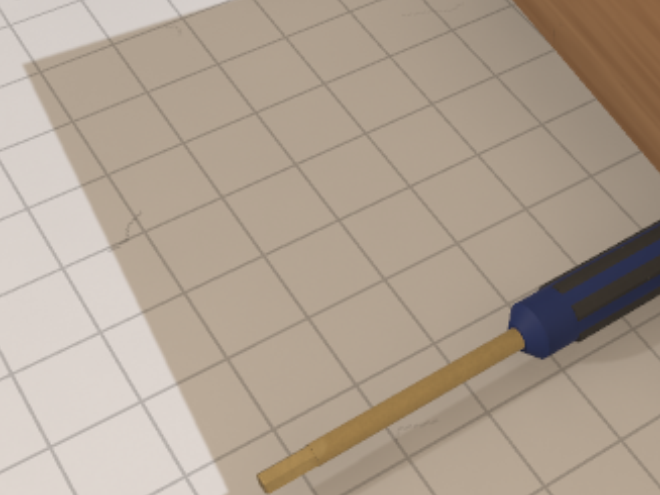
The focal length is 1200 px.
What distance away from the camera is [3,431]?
21.8 cm

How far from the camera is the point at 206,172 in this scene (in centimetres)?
25.4

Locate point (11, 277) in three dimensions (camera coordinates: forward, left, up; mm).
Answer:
(238, 62, -6)

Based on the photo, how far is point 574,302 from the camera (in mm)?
220

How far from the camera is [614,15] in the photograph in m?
0.25

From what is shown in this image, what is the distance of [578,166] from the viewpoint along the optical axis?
10.05 inches

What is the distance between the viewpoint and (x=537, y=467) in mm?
213

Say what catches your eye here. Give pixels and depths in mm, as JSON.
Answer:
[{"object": "screwdriver", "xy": [535, 328], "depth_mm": 218}]

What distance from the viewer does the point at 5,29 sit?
28.0cm

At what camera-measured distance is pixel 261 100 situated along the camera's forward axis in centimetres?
26.7
